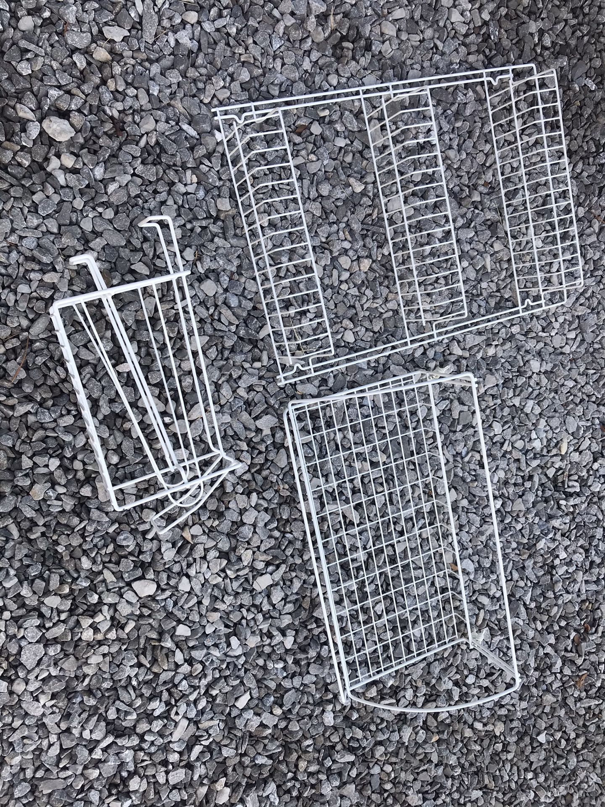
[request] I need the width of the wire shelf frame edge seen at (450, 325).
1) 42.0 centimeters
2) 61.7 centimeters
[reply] 1) 42.0 centimeters
